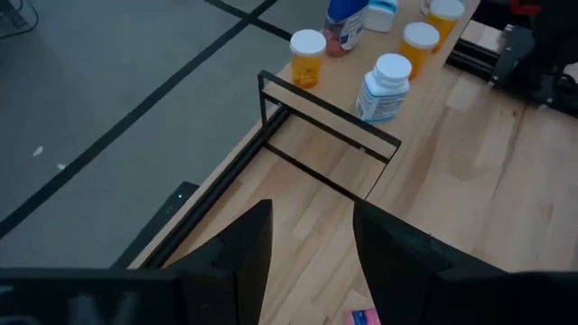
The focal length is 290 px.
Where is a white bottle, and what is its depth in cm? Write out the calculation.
Position in the image: (384, 91)
Endpoints: (363, 81), (405, 96)
Apparent span = √((405 − 363)² + (96 − 81)²) = 45 px
Physical span ≈ 5.3 cm
Distance from the camera = focal length × physical span / apparent span = 290 × 5.3 / 45 = 34.2 cm
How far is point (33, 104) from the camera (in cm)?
162.8
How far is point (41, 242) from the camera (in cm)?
127.2
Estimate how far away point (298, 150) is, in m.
0.538
